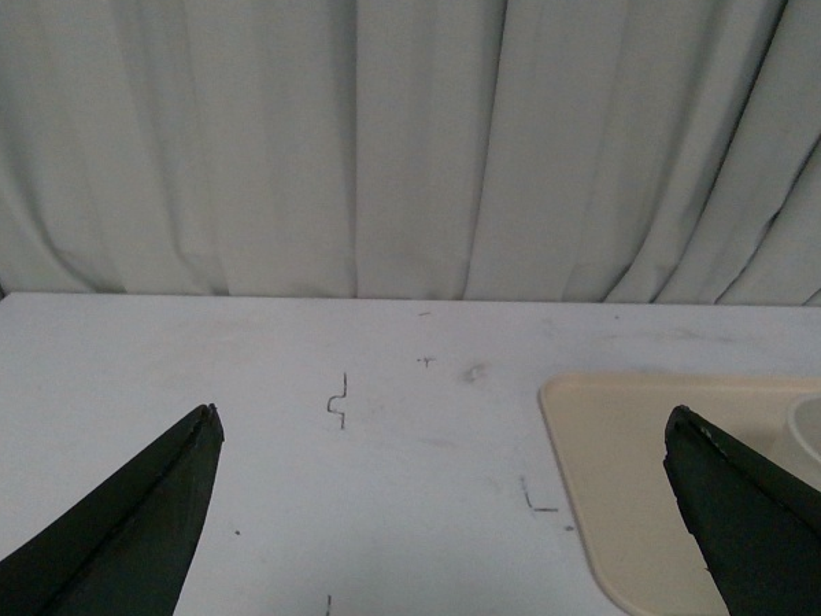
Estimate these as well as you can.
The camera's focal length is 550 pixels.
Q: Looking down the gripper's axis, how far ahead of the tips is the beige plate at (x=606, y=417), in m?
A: 0.266 m.
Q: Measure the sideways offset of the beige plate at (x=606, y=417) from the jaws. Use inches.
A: Around 7.1 in to the right.
